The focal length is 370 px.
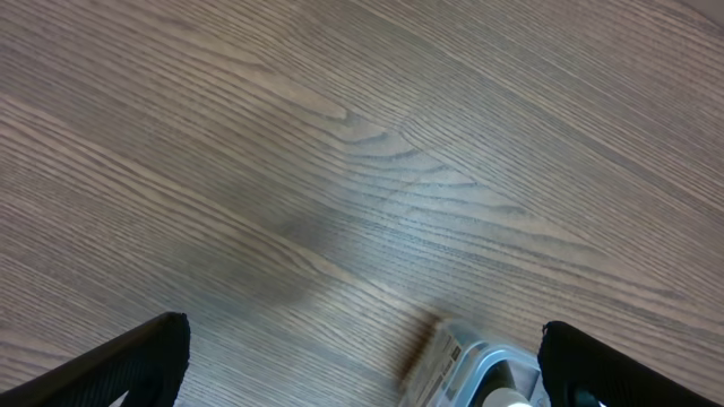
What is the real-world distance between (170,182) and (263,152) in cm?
7.9

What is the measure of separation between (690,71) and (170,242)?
511 millimetres

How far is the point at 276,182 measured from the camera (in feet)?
1.022

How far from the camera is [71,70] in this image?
0.291m

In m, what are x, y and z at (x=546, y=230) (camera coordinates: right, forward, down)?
(0.171, 0.342, 0.024)

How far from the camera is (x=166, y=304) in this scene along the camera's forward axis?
302 mm

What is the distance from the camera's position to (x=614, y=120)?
0.349 metres

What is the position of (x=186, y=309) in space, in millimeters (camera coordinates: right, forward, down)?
(-148, 304, 87)

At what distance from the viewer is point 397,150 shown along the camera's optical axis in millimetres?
324

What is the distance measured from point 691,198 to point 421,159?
27.8 centimetres

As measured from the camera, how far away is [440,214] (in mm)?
329

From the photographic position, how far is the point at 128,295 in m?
0.298

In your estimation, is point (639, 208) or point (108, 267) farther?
point (639, 208)

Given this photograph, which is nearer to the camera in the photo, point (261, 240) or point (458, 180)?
point (261, 240)

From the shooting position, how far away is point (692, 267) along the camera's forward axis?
36.2cm

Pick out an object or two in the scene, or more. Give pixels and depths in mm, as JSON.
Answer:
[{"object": "container", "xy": [453, 351], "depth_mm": 297}]

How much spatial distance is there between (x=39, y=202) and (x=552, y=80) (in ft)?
1.485
